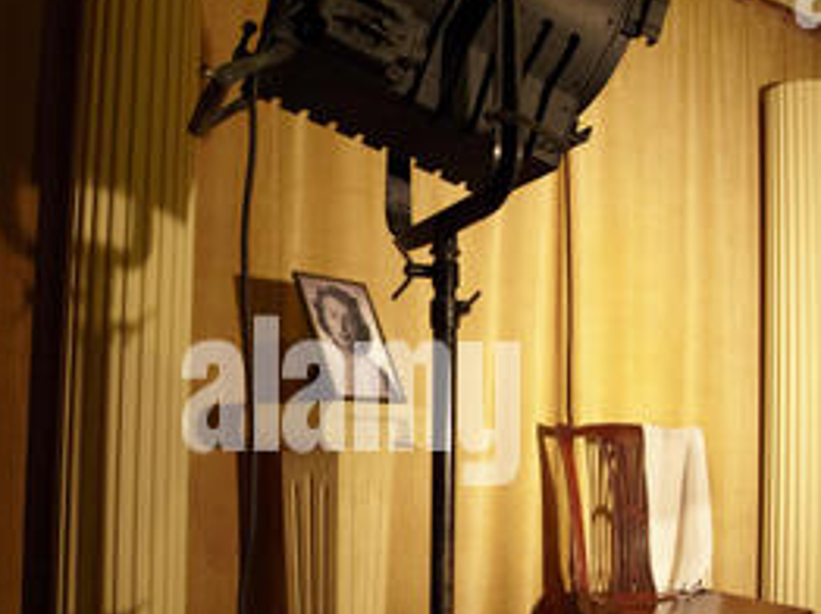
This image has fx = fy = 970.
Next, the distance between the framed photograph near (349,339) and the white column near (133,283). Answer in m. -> 0.50 m
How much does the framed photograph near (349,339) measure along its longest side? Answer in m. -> 0.35 m
